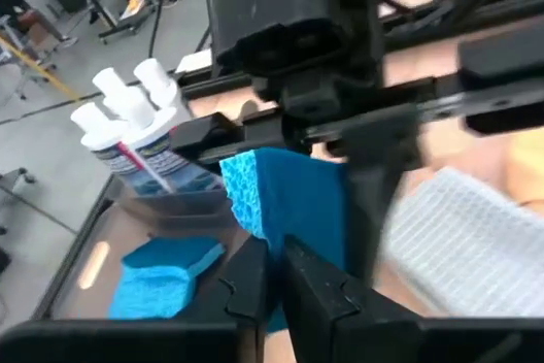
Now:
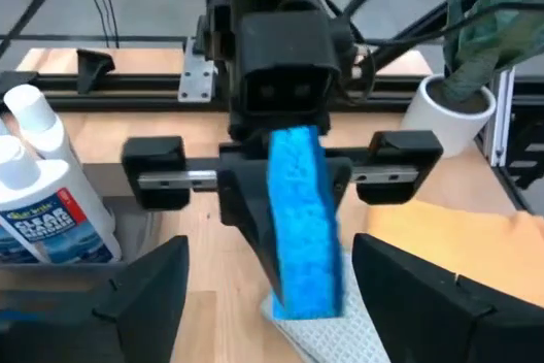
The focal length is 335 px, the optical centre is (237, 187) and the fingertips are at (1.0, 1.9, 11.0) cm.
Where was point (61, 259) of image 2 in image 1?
[186, 193]
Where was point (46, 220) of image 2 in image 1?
[167, 156]
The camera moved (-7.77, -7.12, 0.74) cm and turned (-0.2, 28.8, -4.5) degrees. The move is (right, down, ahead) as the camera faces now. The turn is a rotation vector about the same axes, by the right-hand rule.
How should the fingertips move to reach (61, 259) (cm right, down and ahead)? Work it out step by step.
Same point in image 1: (186, 193)
Lens distortion: small
Corrected for the turn = (186, 193) rotated by (0.2, -28.8, 4.5) degrees = (-20, 180)
Disparity in x = -20 − 61 = -81 px
Pixels from centre = -20 − 237 = -257 px
Depth = (focal length × move right − pixels from centre × move ahead) / disparity = (335 × (-7.77) − (-257) × 0.74) / (-81) = (-2602.95 − (-190.18)) / (-81) = -2412.77 / (-81) = 29.8 cm
Right of the camera ≈ -15.8 cm
Down from the camera ≈ 6.5 cm
Offset = (right, down, depth) − fingertips = (-15.8, 6.5, 29.8) − (1.0, 1.9, 11.0) = (-16.8, 4.6, 18.8) cm
If I closed now, would that point be between the fingertips? no
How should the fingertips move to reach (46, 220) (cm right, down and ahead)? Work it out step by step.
Same point in image 1: (167, 156)
Lens distortion: small
Corrected for the turn = (167, 156) rotated by (0.2, -28.8, 4.5) degrees = (-46, 131)
Disparity in x = -46 − 46 = -92 px
Pixels from centre = -46 − 237 = -283 px
Depth = (focal length × move right − pixels from centre × move ahead) / disparity = (335 × (-7.77) − (-283) × 0.74) / (-92) = (-2602.95 − (-209.42)) / (-92) = -2393.53 / (-92) = 26.0 cm
Right of the camera ≈ -15.0 cm
Down from the camera ≈ 2.6 cm
Offset = (right, down, depth) − fingertips = (-15.0, 2.6, 26.0) − (1.0, 1.9, 11.0) = (-16.0, 0.7, 15.0) cm
If I closed now, would that point be between the fingertips? no
